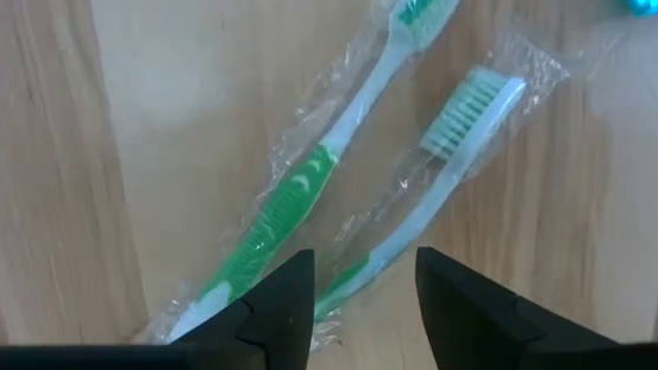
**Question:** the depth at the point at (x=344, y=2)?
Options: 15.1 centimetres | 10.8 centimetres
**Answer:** 10.8 centimetres

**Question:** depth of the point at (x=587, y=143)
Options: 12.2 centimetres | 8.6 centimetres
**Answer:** 12.2 centimetres

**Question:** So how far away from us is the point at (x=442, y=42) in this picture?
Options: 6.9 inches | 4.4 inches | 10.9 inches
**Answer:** 4.4 inches

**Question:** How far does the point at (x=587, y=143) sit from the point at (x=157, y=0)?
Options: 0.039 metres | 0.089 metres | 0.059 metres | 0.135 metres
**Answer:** 0.135 metres

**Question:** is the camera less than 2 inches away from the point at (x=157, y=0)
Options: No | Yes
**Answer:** No

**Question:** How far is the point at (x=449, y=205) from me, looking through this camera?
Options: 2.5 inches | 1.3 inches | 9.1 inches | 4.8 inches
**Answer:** 4.8 inches

